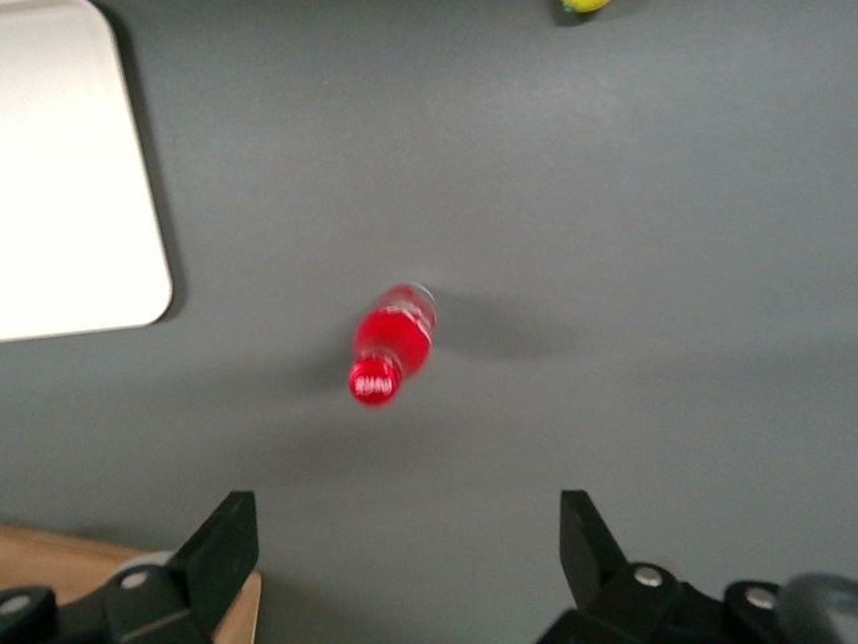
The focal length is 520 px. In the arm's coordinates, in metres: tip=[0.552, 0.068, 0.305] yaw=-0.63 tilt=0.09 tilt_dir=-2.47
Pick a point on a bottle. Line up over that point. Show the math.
Bottle: pixel (389, 341)
Spot straight below the gripper: (427, 346)
Error right in the image ≈ -0.020 m
Error up in the image ≈ 0.011 m
Image right, in the arm's axes = (cos(yaw), sin(yaw)) = (cos(-0.63), sin(-0.63)) = (0.808, -0.589)
Image up, in the arm's axes = (-sin(yaw), cos(yaw)) = (0.589, 0.808)
Move = error right × image right + error up × image up = -0.020 × (0.808, -0.589) + 0.011 × (0.589, 0.808) = (-0.010, 0.021) m
Goal = tip + move = (0.552, 0.068) + (-0.010, 0.021) = (0.542, 0.089) m
Length of the move = √((-0.010)² + 0.021²) = 0.023 m
Already lined up (within 0.02 m)? 0.023 ≥ 0.02, so no
